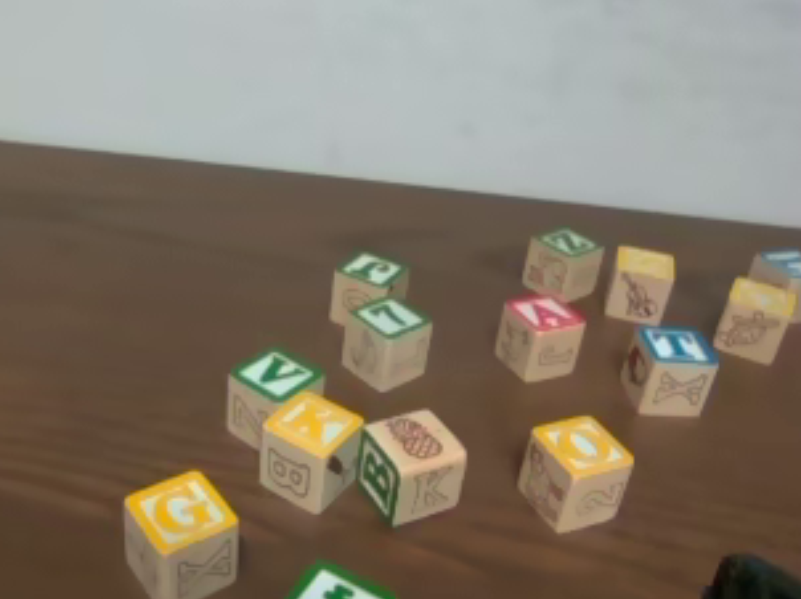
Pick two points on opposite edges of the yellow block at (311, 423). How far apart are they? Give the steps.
Real size ≈ 2.8 cm
Edge pixels: (281, 408), (343, 439)
Apparent size = √((343 - 281)² + (439 - 408)²) = 69 px
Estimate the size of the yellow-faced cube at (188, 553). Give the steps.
Real size ≈ 4.1 cm
Edge pixels: (155, 486), (208, 593)
Apparent size = √((208 - 155)² + (593 - 486)²) = 119 px
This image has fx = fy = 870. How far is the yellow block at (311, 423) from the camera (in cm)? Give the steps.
Distance = focal length × real size / apparent size = 870 × 2.8 / 69 = 35.3 cm
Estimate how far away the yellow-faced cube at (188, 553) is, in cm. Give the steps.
Distance = focal length × real size / apparent size = 870 × 4.1 / 119 = 30.0 cm
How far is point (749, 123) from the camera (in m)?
0.562
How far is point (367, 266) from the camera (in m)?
0.447
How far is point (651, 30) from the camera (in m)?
0.543
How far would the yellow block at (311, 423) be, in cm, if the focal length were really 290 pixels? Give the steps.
Distance = focal length × real size / apparent size = 290 × 2.8 / 69 = 11.8 cm
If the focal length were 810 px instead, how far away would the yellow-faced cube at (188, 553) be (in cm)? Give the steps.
Distance = focal length × real size / apparent size = 810 × 4.1 / 119 = 27.9 cm
